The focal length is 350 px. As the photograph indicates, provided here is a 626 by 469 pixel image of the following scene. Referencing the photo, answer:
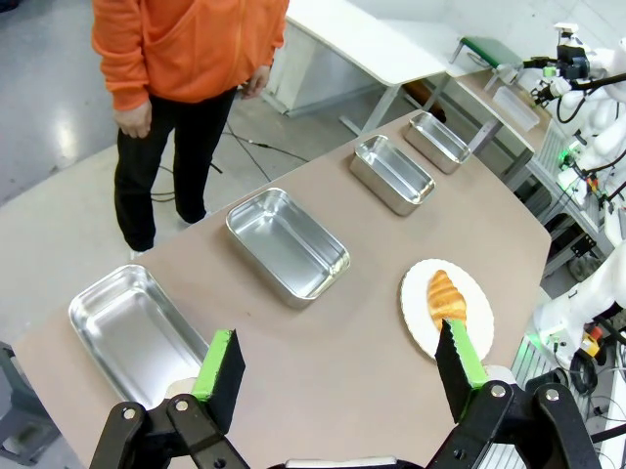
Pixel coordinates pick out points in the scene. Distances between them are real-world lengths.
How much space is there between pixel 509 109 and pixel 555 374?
1377 mm

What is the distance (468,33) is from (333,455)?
10.541ft

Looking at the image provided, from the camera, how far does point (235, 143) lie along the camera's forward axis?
192.3 cm

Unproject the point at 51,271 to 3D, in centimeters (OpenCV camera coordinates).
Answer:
(-110.2, 13.2, 120.5)

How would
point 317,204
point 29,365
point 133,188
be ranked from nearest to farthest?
point 29,365 < point 317,204 < point 133,188

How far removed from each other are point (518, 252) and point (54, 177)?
6.466 feet

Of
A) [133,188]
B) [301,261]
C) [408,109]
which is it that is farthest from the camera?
[408,109]

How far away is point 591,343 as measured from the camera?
2.732ft

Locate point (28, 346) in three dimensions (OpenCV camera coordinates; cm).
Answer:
(-38.3, 14.4, 35.2)

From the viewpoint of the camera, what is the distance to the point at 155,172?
105.4 cm

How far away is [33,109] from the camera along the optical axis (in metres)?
1.521

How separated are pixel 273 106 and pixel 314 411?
2129 millimetres

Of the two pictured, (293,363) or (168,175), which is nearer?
(293,363)

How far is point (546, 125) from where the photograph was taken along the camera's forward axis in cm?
174.9

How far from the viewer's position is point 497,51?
5.838ft

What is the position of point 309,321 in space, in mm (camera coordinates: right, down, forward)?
(-5, 126, 535)

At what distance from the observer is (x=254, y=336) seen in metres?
0.492

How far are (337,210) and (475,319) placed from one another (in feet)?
1.155

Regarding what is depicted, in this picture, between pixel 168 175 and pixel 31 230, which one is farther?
pixel 168 175

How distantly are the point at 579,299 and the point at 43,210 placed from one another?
2100 millimetres

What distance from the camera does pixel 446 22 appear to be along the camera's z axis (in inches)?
100.17

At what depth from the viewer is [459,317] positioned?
58.7 centimetres

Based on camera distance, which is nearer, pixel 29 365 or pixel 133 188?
pixel 29 365
